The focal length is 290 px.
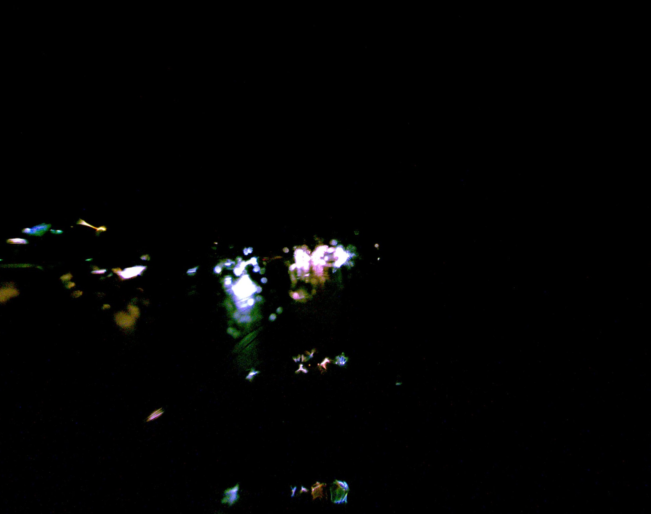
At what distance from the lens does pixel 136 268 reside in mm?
11273

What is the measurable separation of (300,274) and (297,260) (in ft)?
79.3

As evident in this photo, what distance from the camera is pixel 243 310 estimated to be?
314 inches

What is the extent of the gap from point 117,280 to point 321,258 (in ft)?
161

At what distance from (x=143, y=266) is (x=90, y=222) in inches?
1656

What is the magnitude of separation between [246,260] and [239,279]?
435 cm

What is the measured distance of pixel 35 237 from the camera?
89.8ft

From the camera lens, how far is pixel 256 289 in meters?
12.4

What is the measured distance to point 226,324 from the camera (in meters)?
6.45

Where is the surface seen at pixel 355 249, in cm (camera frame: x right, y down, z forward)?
(418, -104, 4049)

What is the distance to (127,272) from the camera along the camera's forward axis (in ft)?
36.9

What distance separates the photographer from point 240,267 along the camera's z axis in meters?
21.3

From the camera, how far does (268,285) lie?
14.3 m

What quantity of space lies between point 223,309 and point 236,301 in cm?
105

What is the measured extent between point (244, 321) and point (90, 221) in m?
49.1

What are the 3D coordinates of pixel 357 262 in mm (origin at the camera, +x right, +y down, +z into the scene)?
(4477, 728, 40418)

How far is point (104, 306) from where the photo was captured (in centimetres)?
1095

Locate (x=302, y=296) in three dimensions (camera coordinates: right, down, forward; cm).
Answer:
(-83, 137, 1033)
